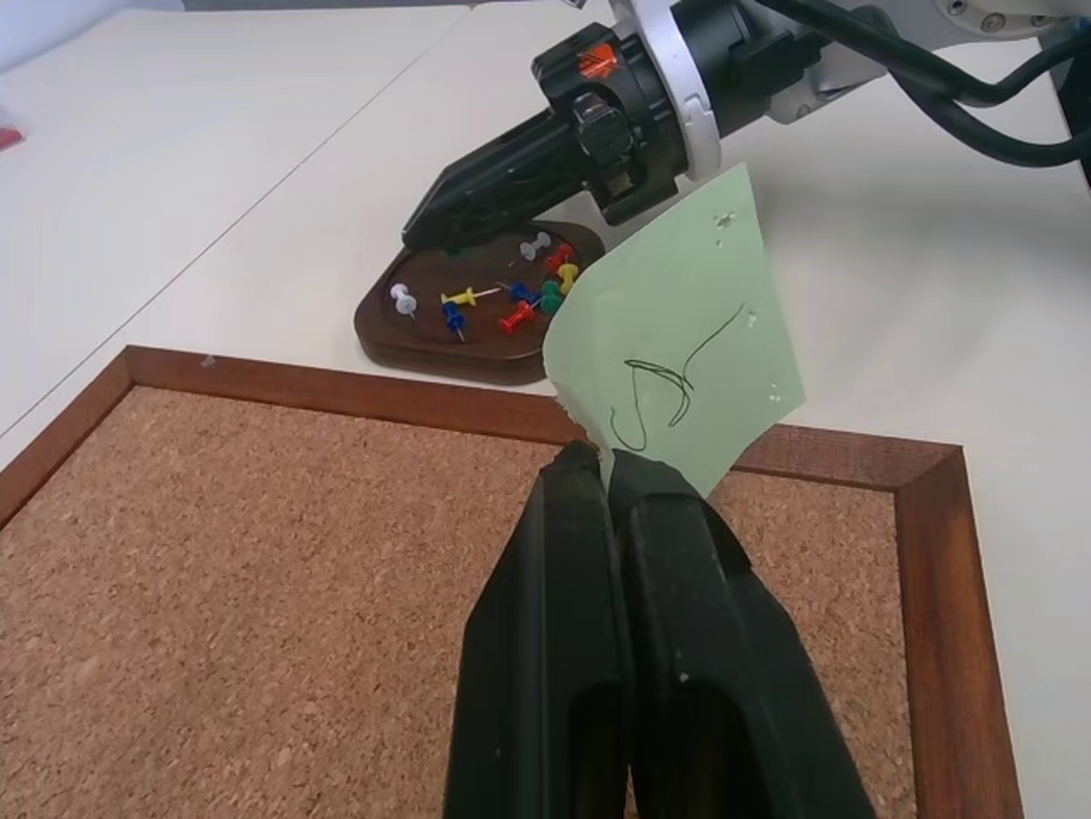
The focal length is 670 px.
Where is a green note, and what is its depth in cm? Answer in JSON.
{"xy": [669, 345], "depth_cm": 12.7}
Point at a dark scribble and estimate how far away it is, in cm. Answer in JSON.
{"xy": [679, 379], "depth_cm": 12.7}
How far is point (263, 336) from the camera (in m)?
0.275
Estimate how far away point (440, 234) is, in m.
0.249
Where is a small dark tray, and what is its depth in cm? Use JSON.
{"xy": [495, 357], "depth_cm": 23.1}
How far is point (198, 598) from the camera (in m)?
0.181
